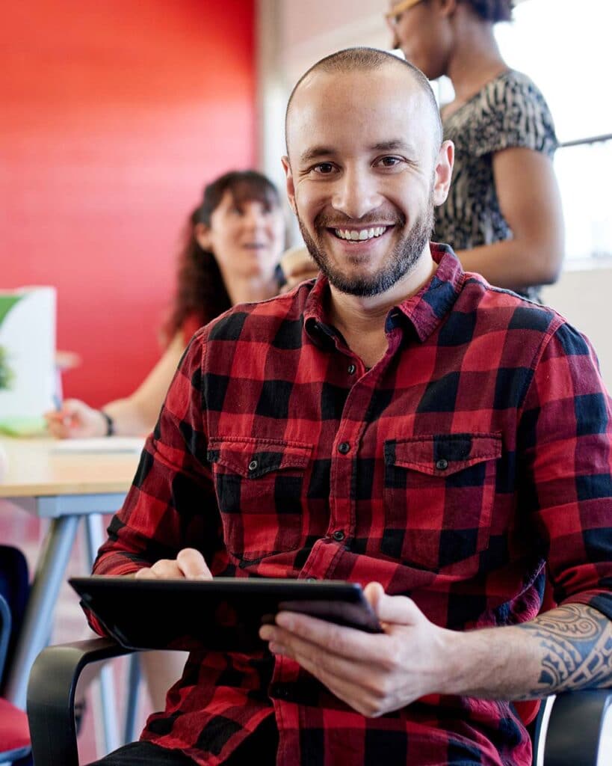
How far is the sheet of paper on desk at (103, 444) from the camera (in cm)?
250.6
